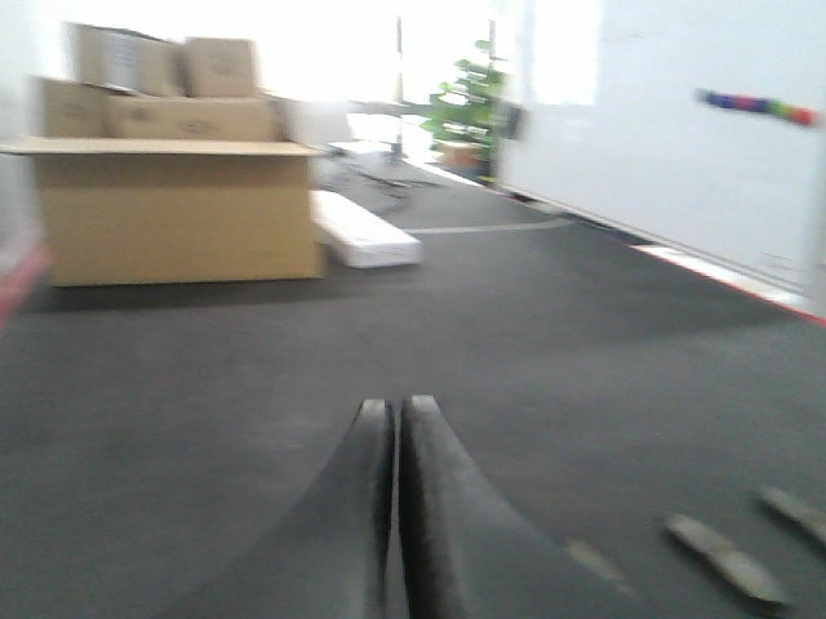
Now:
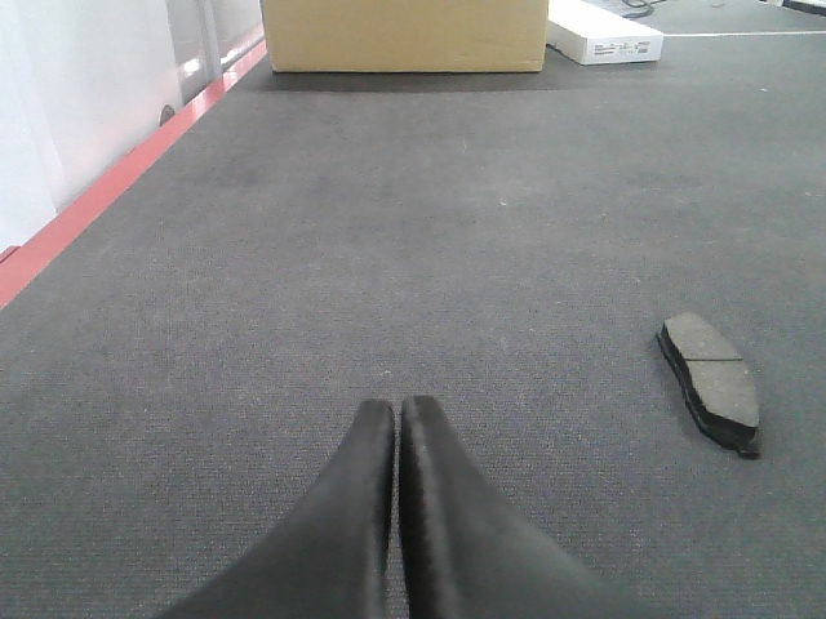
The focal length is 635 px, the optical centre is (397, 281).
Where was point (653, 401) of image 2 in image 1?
out of view
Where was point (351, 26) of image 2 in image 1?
[139, 244]
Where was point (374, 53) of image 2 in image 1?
[163, 267]
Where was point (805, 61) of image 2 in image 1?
[525, 259]
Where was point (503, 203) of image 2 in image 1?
[293, 442]
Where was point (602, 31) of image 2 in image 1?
[367, 236]
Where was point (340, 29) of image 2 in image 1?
[126, 247]
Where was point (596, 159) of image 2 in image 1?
[370, 381]
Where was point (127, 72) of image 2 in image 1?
out of view
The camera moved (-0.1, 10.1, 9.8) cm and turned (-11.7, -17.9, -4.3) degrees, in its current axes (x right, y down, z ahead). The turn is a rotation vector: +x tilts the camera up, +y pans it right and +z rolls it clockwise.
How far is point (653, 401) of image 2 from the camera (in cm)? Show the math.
Match in image 1: out of view, so can't triangulate
Estimated depth: about 35.1 cm
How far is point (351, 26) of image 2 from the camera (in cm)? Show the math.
Match in image 1: (139, 244)
Lens distortion: small
Corrected for the turn = (139, 244) rotated by (11.7, 17.9, 4.3) degrees = (354, 106)
Shift in y = 106 - 26 = 80 px
Pixels from centre = 106 - 281 = -175 px
Depth = (focal length * move down - pixels from centre * move ahead) / shift = (635 * 10.1 - (-175) * 9.8) / 80 = (6413.5 - (-1715)) / 80 = 8128.5 / 80 = 101.6 cm
